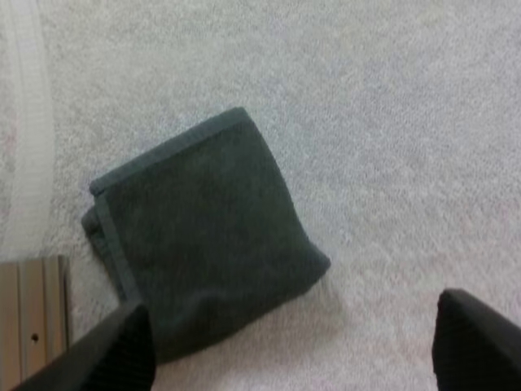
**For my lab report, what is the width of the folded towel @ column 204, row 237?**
Around 139 millimeters

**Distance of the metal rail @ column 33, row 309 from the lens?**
Around 366 millimeters

